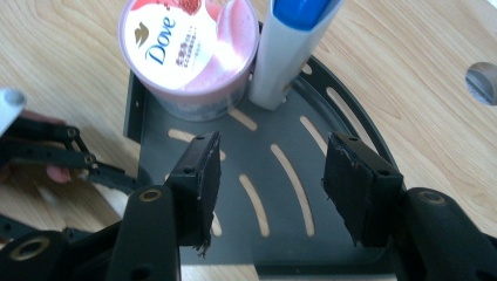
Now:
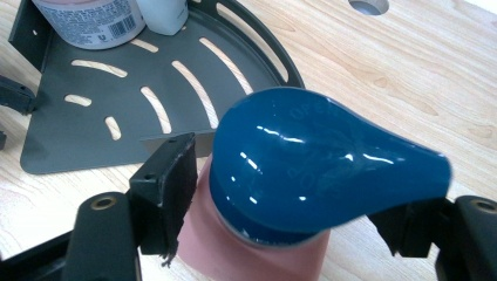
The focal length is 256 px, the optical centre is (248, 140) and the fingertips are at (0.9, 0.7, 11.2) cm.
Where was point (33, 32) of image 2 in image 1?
[136, 104]
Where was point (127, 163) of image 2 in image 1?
[229, 264]
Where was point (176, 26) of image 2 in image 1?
[279, 99]
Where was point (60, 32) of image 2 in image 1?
[160, 100]
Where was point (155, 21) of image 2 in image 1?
[259, 93]
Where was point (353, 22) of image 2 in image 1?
[465, 113]
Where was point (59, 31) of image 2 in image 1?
[159, 99]
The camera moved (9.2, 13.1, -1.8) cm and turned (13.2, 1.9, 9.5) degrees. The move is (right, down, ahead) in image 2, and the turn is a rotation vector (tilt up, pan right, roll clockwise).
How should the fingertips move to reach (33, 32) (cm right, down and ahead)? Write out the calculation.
Match in image 1: (136, 104)
Lens distortion: small
Corrected for the turn = (136, 104) rotated by (-13.2, -1.9, -9.5) degrees = (126, 183)
Parallax in y = 183 − 32 = 151 px
Pixels from centre = 183 − 140 = 43 px
Depth = (focal length × move down − pixels from centre × move ahead) / parallax = (256 × 13.1 − 43 × (-1.8)) / 151 = (3353.6 − (-77.4)) / 151 = 3431 / 151 = 22.7 cm
Right of the camera ≈ -19.2 cm
Down from the camera ≈ -9.7 cm
From the fingertips = (right, down, depth) − fingertips = (-19.2, -9.7, 22.7) − (0.9, 0.7, 11.2) = (-20.1, -10.4, 11.5) cm
Between the fingers? no
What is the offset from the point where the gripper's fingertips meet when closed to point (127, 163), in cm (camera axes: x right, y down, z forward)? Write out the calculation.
Match in image 1: (229, 264)
Lens distortion: small
Corrected for the turn = (229, 264) rotated by (-13.2, -1.9, -9.5) degrees = (246, 350)
Parallax in y = 350 − 163 = 187 px
Pixels from centre = 350 − 140 = 210 px
Depth = (focal length × move down − pixels from centre × move ahead) / parallax = (256 × 13.1 − 210 × (-1.8)) / 187 = (3353.6 − (-378)) / 187 = 3731.6 / 187 = 20.0 cm
Right of the camera = (x − centre x) × depth / focal length = (127 − 248) × 20.0 / 256 = -9.5 cm
Down from the camera = (y − centre y) × depth / focal length = (163 − 140) × 20.0 / 256 = 1.8 cm
From the fingertips = (right, down, depth) − fingertips = (-9.5, 1.8, 20.0) − (0.9, 0.7, 11.2) = (-10.4, 1.1, 8.8) cm
Between the fingers? no
